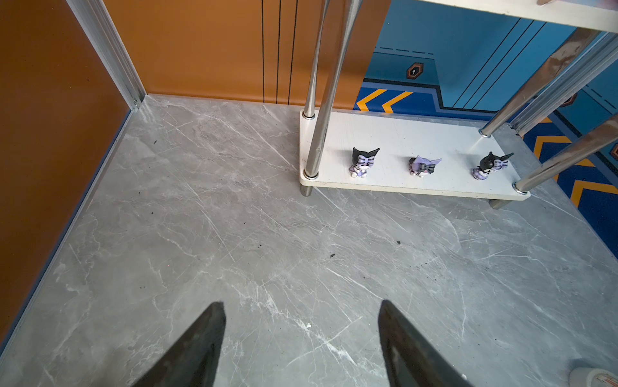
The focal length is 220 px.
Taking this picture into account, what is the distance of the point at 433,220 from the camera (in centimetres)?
47.8

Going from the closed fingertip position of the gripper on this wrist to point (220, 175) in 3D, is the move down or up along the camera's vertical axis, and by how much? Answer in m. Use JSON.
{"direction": "up", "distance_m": 0.079}

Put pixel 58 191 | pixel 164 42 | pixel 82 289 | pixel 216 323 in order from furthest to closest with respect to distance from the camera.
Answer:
pixel 164 42, pixel 58 191, pixel 82 289, pixel 216 323

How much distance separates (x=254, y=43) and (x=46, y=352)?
2.046 feet

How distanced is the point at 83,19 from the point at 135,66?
0.390ft

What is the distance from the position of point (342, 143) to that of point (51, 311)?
1.793 feet

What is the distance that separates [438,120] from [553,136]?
358 mm

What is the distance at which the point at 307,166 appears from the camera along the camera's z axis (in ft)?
1.310

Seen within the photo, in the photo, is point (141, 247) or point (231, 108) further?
point (231, 108)

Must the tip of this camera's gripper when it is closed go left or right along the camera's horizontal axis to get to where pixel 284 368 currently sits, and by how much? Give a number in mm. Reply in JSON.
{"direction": "left", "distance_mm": 24}

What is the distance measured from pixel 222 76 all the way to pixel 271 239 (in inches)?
17.08

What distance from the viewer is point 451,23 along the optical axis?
0.508 metres

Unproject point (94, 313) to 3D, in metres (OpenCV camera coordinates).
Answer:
(-0.305, 0.172, 0.318)

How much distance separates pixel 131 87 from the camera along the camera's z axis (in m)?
0.554

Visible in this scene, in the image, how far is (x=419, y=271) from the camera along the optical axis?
41.3 cm

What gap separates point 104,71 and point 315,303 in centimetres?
65.8

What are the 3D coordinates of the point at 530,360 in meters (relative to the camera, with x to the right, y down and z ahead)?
(0.379, 0.264, 0.358)

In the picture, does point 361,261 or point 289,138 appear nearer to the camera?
point 361,261

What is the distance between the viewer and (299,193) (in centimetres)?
47.0

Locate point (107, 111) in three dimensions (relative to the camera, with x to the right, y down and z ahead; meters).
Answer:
(-0.451, -0.168, 0.504)

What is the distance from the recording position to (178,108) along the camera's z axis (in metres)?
0.557

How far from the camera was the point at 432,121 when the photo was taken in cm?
66.2

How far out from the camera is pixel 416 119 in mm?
664

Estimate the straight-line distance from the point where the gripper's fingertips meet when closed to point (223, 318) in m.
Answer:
0.034

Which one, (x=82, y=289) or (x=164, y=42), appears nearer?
(x=82, y=289)

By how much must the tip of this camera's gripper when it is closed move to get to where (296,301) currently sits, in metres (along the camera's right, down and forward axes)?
(-0.008, 0.124, 0.266)

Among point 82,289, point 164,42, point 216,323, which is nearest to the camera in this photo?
point 216,323
